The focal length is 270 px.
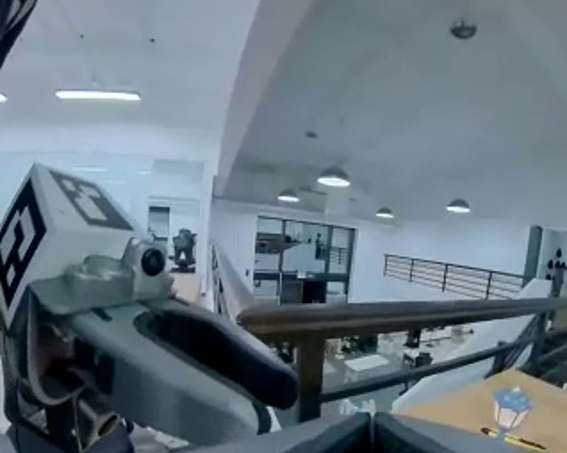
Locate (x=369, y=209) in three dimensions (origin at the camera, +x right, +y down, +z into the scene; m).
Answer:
(2.302, -0.513, 7.146)

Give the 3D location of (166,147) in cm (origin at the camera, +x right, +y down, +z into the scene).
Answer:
(-203.4, -137.4, 483.6)

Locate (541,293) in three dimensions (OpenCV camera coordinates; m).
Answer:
(4.406, 1.015, 3.141)

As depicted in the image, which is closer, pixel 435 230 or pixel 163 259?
pixel 163 259

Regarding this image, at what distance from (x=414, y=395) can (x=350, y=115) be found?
4331 mm

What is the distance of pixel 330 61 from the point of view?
10.574 ft

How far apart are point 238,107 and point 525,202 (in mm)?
5528

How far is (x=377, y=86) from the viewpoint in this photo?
3482 mm

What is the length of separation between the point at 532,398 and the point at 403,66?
11.844ft

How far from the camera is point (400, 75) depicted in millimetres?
3122

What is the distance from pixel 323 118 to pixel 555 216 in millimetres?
4876

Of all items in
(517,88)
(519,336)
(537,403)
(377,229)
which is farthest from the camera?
(377,229)

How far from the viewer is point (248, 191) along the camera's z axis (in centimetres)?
724.5

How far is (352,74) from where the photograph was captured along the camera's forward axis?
11.059 feet

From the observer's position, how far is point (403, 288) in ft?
20.755

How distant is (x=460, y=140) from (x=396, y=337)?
563.5cm

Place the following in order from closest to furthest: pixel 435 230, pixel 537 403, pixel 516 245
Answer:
pixel 537 403
pixel 516 245
pixel 435 230

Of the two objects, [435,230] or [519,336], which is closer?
[519,336]

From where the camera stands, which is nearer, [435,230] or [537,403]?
[537,403]

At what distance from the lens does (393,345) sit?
6.835 meters

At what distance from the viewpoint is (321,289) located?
7580mm

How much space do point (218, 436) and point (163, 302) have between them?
124mm

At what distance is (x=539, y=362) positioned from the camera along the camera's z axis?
0.939m
